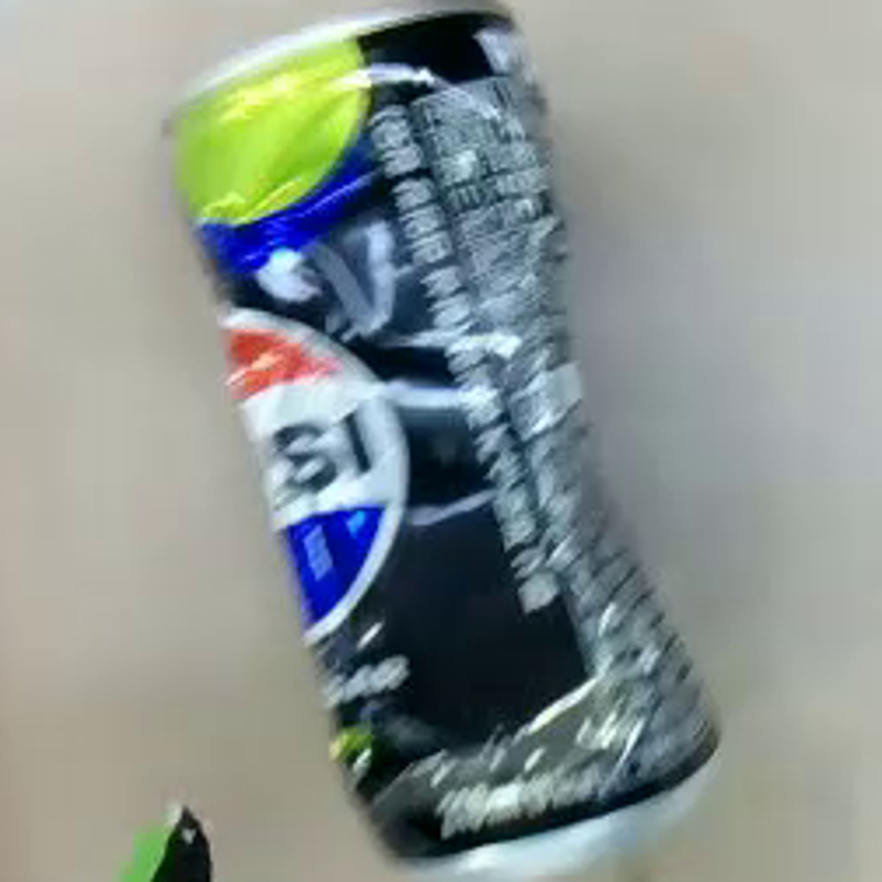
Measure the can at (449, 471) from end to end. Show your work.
Real span ≈ 10.9 cm
Edge pixels: (325, 26), (561, 872)
Apparent span = sqrt((561 - 325)^2 + (872 - 26)^2) = 878 px
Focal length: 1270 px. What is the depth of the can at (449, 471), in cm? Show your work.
Distance from the camera = focal length * real span / apparent span = 1270 * 10.9 / 878 = 15.8 cm
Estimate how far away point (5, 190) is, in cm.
20.0
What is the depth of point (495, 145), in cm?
15.0
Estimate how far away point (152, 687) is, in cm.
20.9
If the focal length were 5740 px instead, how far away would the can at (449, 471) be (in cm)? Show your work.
Distance from the camera = focal length * real span / apparent span = 5740 * 10.9 / 878 = 71.3 cm
